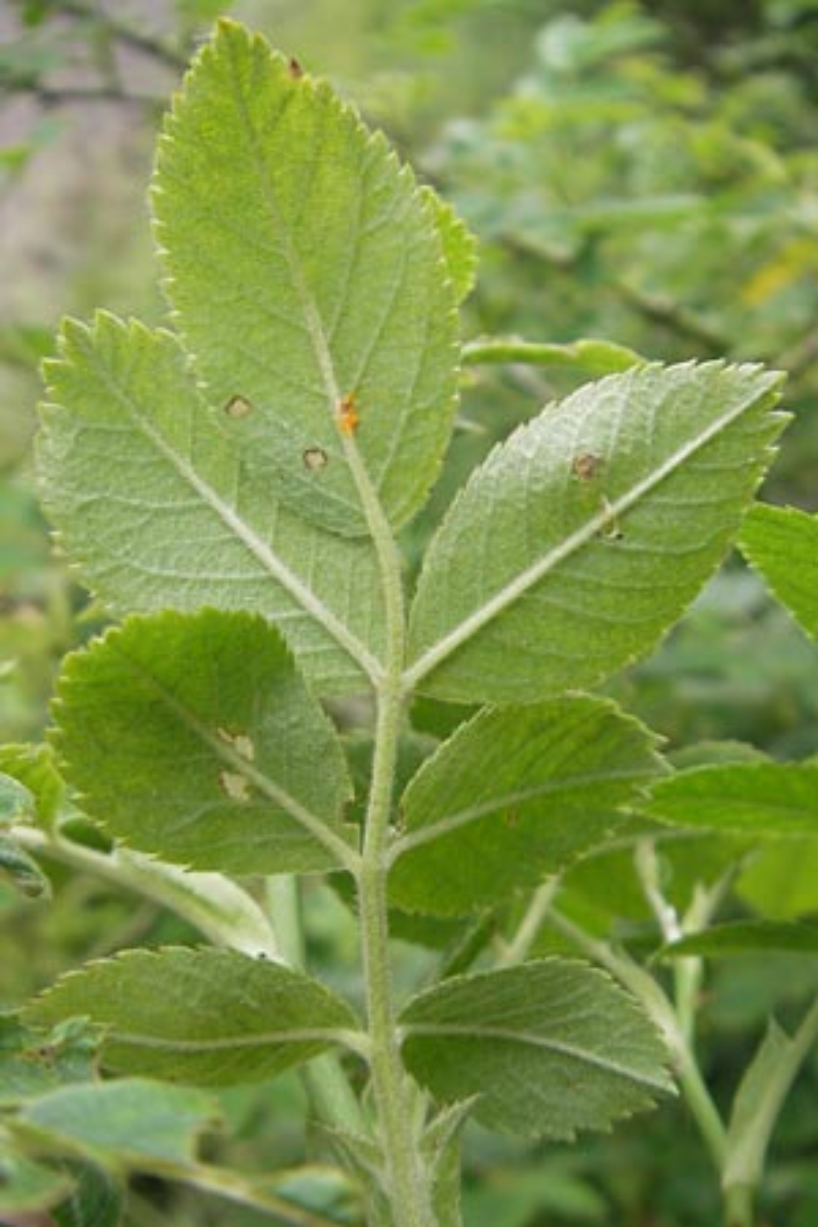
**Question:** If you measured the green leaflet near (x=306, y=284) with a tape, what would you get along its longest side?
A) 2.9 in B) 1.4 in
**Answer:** B)

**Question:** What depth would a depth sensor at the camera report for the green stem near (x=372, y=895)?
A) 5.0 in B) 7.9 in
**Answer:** B)

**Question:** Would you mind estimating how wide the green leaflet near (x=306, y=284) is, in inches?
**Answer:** 0.7 in

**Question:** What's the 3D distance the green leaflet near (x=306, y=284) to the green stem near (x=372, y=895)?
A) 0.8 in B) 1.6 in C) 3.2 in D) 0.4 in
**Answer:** B)

